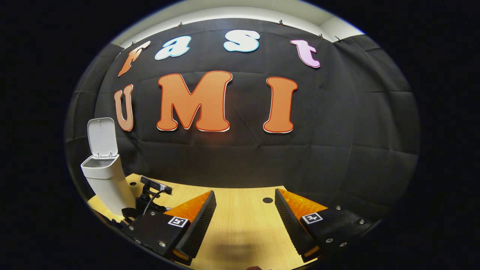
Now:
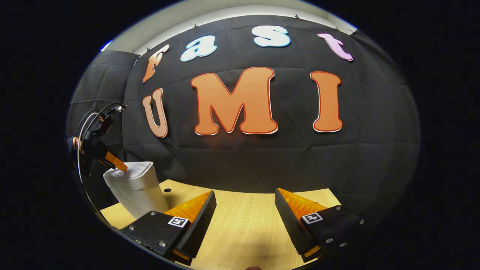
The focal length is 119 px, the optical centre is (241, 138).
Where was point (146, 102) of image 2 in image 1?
[117, 97]
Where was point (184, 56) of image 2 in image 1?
[159, 54]
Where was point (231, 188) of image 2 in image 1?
[189, 182]
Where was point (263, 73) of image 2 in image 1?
[222, 77]
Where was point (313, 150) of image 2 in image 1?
[263, 148]
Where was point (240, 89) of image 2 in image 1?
[199, 91]
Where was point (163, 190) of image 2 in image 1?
[129, 184]
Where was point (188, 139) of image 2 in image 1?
[150, 134]
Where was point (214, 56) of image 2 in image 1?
[184, 57]
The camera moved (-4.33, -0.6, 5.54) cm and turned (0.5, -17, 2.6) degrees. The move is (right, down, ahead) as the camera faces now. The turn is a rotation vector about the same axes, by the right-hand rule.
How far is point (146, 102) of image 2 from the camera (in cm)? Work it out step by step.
Same point in image 1: (117, 97)
Lens distortion: too large to triangulate
Depth by eye ≈ 53.1 cm
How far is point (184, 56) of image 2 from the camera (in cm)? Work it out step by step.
Same point in image 1: (159, 54)
Lens distortion: too large to triangulate
Depth by eye ≈ 45.0 cm
